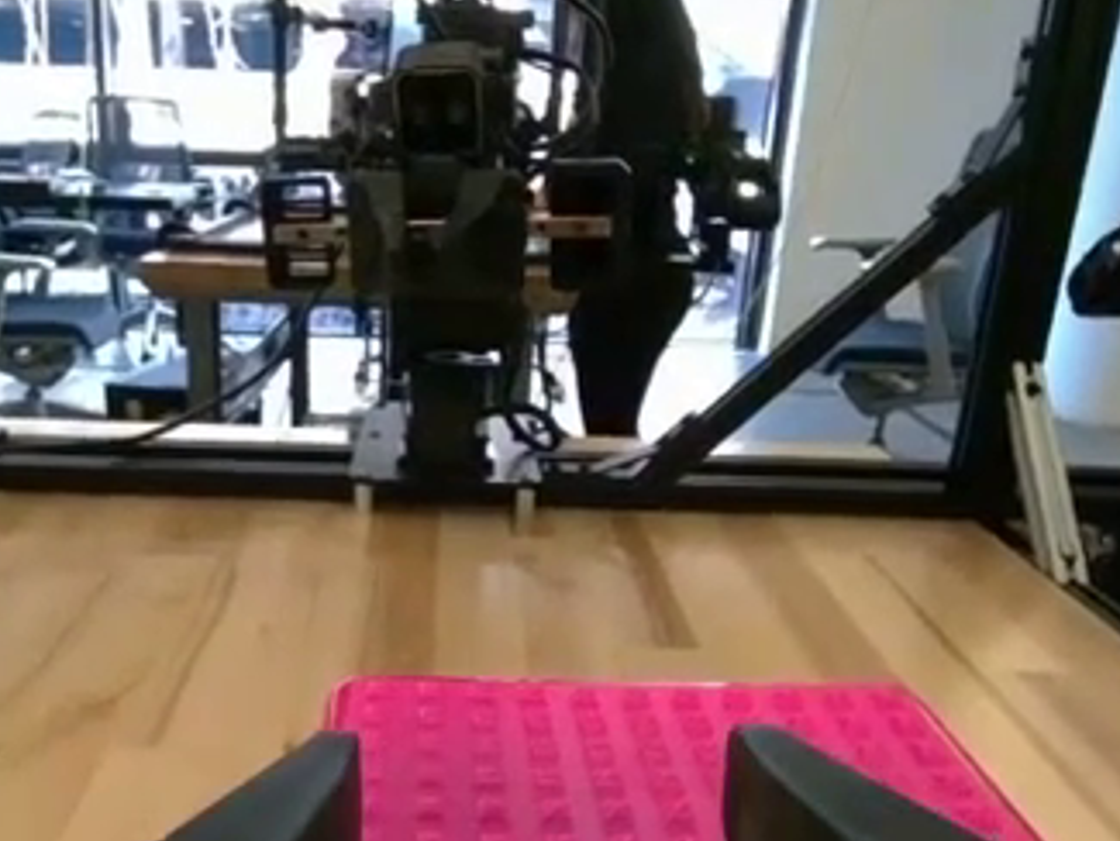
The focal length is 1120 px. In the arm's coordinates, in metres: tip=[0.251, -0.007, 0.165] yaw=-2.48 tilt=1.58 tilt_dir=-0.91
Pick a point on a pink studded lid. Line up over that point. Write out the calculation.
Pink studded lid: at (546, 804)
Going straight down, the gripper lands: below the picture
Error right in the picture ≈ 0.021 m
Error up in the picture ≈ 0.174 m
Picture right, in the arm's axes = (cos(yaw), sin(yaw)) = (cos(-2.48), sin(-2.48)) = (-0.789, -0.614)
Picture up, in the arm's axes = (-sin(yaw), cos(yaw)) = (0.614, -0.789)
Move = error right × picture right + error up × picture up = 0.021 × (-0.789, -0.614) + 0.174 × (0.614, -0.789) = (0.090, -0.150) m
Target = tip + move = (0.251, -0.007) + (0.090, -0.150) = (0.341, -0.157) m
Length of the move = √(0.090² + (-0.150)²) = 0.175 m
Lined up to begin with (within 0.02 m)? 0.175 ≥ 0.02, so no
